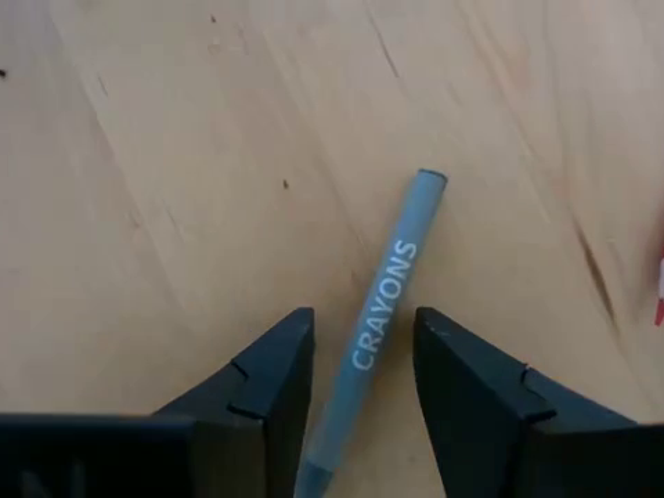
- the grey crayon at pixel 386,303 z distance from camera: 9.8 cm
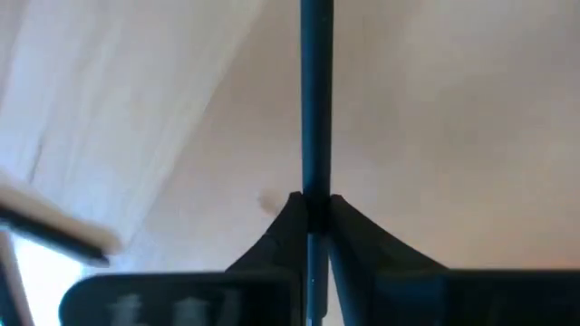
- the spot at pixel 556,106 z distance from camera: 9.8 cm
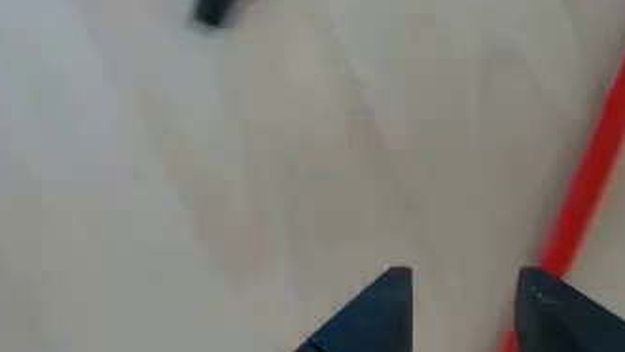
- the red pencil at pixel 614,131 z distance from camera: 11.9 cm
